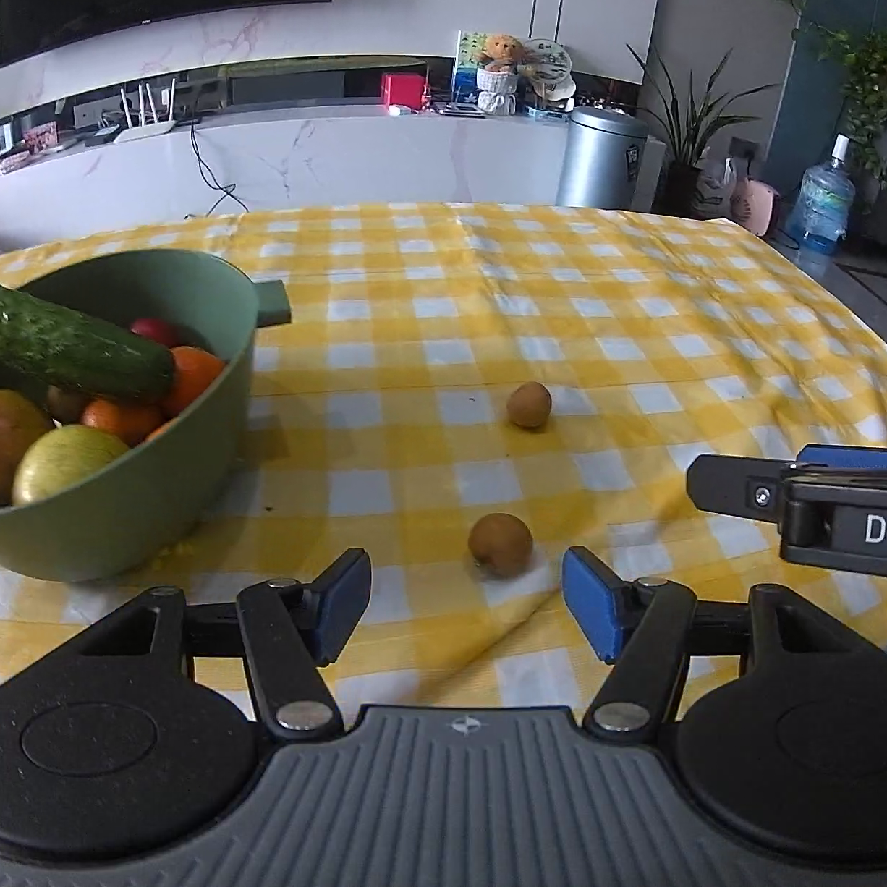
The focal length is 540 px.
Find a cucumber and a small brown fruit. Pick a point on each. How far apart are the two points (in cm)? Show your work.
Cucumber: pixel (62, 346), depth ≈ 19.3 cm
Small brown fruit: pixel (500, 542), depth ≈ 21.6 cm
Offset across the image ≈ 21.3 cm
Depth offset = 21.6 - 19.3 = 2.3 cm
Straight-line distance = √(offset across the image² + depth offset²) = √(21.3² + 2.3²) = 21.4 cm
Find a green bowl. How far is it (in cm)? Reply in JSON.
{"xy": [119, 516], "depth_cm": 15.9}
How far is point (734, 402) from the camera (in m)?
0.333
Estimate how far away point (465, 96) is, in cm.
164.1
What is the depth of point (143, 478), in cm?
15.9
